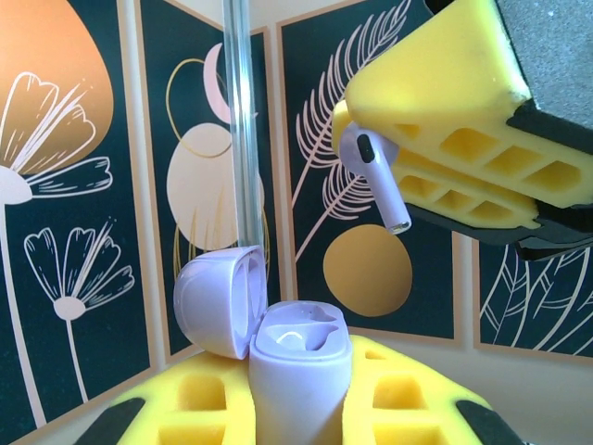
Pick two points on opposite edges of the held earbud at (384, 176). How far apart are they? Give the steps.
True size ≈ 2.6 cm
Edge pixels: (349, 124), (406, 208)
Size in the image = √((406 − 349)² + (208 − 124)²) = 102 px
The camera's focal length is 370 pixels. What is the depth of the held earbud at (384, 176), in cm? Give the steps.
Distance from the camera = focal length × true size / size in the image = 370 × 2.6 / 102 = 9.4 cm
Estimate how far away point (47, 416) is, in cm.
45.4
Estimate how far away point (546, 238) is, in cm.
11.3
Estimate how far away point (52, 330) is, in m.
0.461
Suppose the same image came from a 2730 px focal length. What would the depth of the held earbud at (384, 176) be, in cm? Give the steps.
Distance from the camera = focal length × true size / size in the image = 2730 × 2.6 / 102 = 69.6 cm
